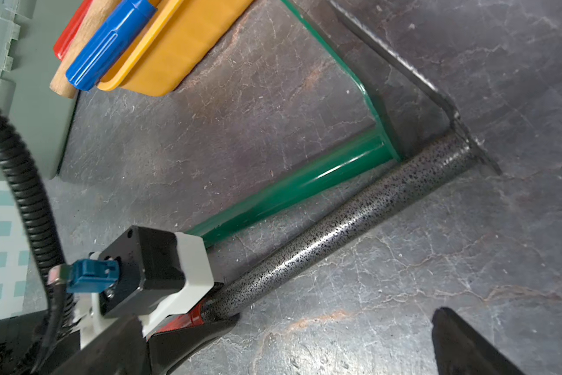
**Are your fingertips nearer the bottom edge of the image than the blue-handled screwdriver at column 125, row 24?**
Yes.

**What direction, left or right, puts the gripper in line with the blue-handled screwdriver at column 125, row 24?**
Left.

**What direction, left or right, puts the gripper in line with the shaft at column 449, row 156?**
Right.

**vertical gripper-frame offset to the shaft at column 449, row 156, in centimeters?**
2.7 centimeters up.

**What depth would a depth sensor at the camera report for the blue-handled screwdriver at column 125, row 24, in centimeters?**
27.6 centimeters.

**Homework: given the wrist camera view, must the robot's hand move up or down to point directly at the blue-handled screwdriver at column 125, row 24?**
Up.

